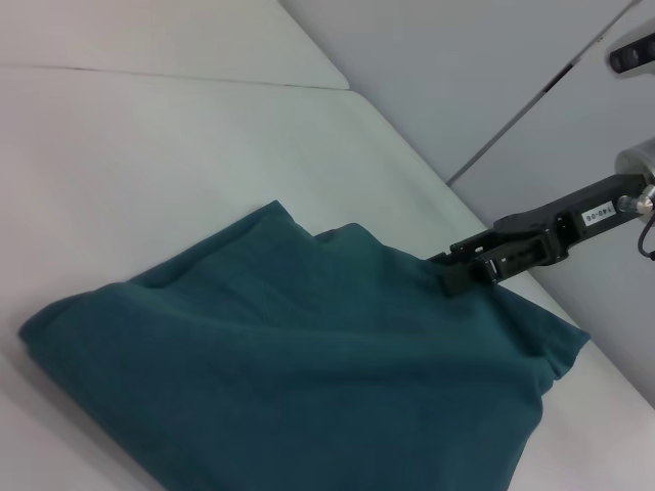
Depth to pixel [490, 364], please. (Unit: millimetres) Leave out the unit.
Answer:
467
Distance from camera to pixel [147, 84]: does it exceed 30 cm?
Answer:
yes
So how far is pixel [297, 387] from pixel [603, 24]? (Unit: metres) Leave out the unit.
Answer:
0.552
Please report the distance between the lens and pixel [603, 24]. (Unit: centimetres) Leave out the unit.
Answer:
67.1
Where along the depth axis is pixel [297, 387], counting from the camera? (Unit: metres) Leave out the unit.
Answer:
0.345
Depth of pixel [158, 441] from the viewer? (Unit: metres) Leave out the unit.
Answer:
0.273
